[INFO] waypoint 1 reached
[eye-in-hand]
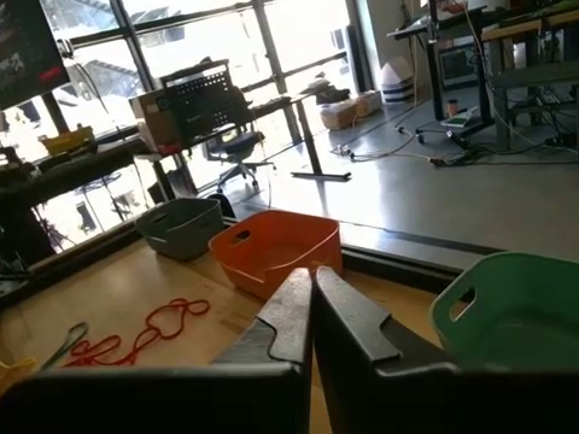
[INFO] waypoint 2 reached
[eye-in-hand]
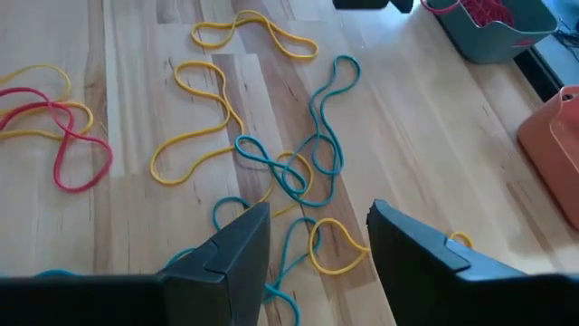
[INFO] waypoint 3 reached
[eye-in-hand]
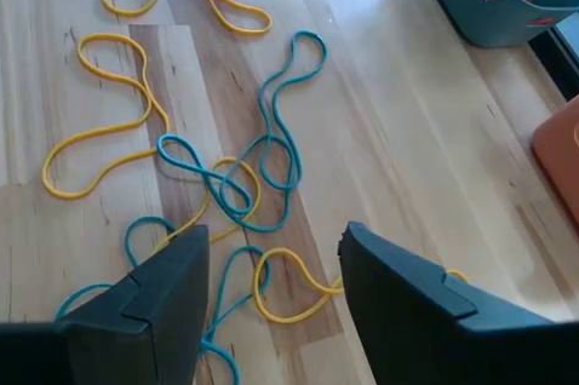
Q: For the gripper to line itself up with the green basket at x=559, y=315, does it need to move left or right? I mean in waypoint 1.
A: right
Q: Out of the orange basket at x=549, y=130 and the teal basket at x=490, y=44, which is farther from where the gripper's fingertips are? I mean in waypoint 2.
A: the teal basket
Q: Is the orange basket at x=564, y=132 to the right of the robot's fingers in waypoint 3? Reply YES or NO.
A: YES
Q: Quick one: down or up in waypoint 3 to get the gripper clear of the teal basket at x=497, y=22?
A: down
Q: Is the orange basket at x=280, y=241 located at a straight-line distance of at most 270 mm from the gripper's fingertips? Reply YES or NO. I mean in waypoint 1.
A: NO
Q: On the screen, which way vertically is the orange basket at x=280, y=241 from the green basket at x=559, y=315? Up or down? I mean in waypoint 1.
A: up
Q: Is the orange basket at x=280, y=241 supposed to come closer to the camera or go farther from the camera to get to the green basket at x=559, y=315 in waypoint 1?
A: closer
